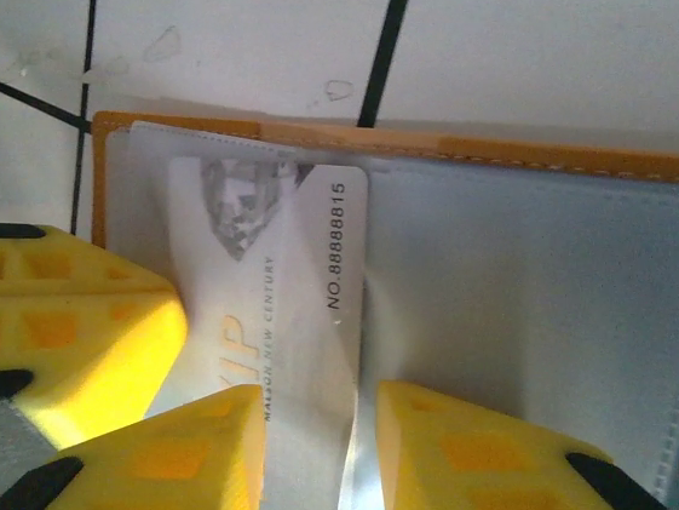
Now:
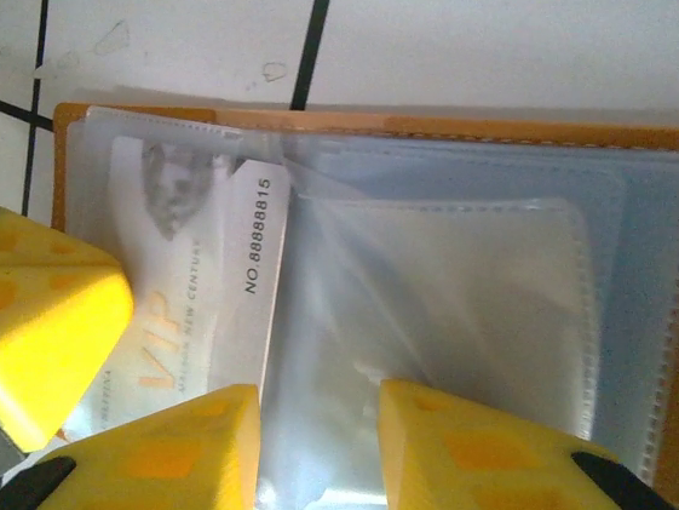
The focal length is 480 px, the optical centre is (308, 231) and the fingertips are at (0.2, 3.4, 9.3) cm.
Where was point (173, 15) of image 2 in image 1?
[228, 23]
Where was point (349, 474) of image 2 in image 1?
out of view
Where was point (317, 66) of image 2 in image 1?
[388, 84]
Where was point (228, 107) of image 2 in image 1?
[288, 122]
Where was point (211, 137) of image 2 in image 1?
[267, 153]
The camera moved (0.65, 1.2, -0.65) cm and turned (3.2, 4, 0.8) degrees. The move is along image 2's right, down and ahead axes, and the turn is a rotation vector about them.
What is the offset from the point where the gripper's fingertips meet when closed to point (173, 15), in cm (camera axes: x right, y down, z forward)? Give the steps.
In image 1: (228, 23)
Lens distortion: small
With the camera's turn undone = (228, 23) rotated by (-3.2, -4, -0.8) degrees = (193, 53)
Disparity in y = 53 - 15 = 38 px
Pixels from centre = 53 - 231 = -178 px
Depth = (focal length * move down - pixels from centre * move ahead) / disparity = (480 * 1.2 - (-178) * (-0.65)) / 38 = (576 - 115.7) / 38 = 460.3 / 38 = 12.1 cm
Right of the camera = (x - centre x) * depth / focal length = (173 - 308) * 12.1 / 480 = -3.4 cm
Down from the camera = (y - centre y) * depth / focal length = (15 - 231) * 12.1 / 480 = -5.4 cm
From the fingertips = (right, down, depth) - fingertips = (-3.4, -5.4, 12.1) - (0.2, 3.4, 9.3) = (-3.6, -8.8, 2.8) cm
Between the fingers? no
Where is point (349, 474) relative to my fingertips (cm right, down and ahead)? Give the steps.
In image 1: out of view, so can't triangulate
Estimated depth ~ 9.9 cm
Right of the camera = (x - centre x) * depth / focal length = (349 - 308) * 9.9 / 480 = 0.8 cm
Down from the camera = (y - centre y) * depth / focal length = (474 - 231) * 9.9 / 480 = 5.0 cm
From the fingertips = (right, down, depth) - fingertips = (0.8, 5.0, 9.9) - (0.2, 3.4, 9.3) = (0.6, 1.6, 0.6) cm
Between the fingers? maybe
